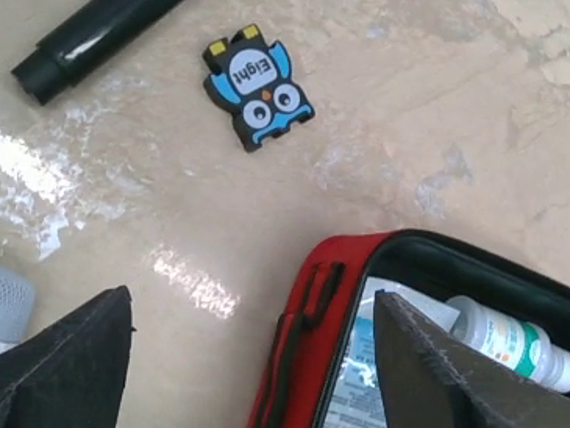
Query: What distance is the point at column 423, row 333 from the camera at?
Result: ~110 millimeters
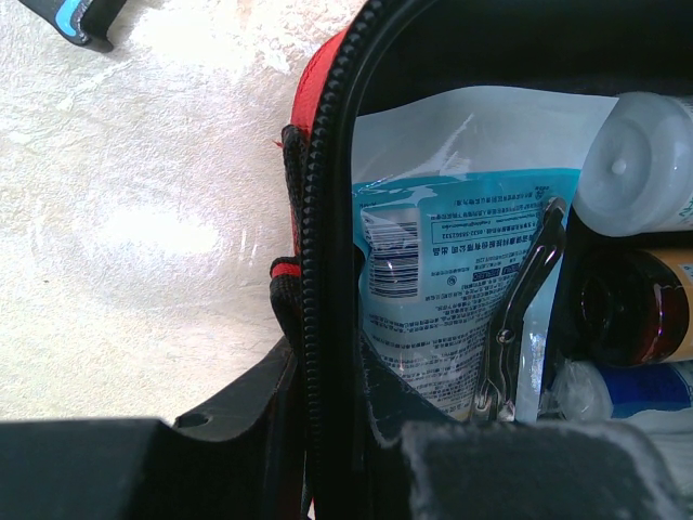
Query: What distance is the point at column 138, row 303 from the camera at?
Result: ~163 millimeters
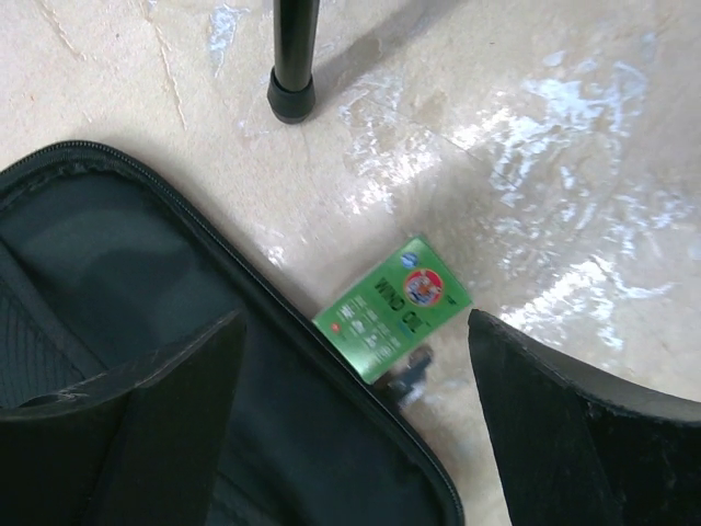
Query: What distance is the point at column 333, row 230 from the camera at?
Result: ~189 millimeters
